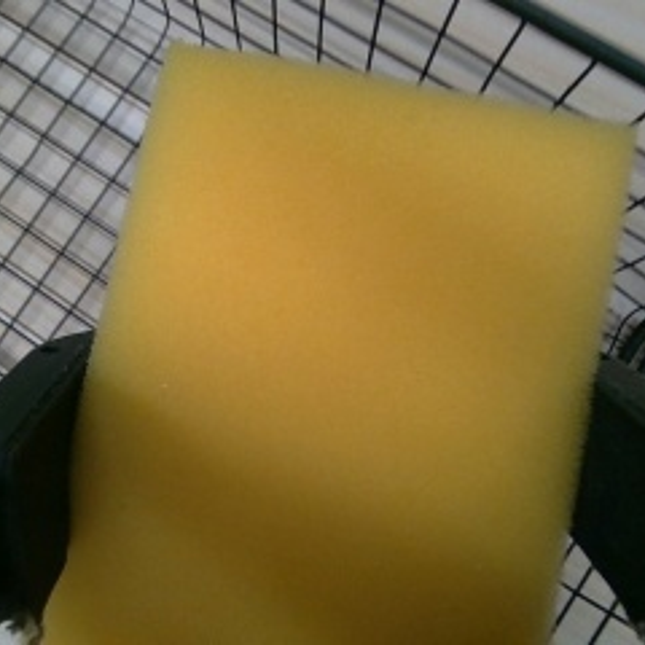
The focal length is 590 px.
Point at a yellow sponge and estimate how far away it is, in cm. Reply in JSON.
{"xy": [337, 399], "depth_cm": 7.8}
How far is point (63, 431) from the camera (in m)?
0.079
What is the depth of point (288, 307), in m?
0.079
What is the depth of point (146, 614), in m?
0.080
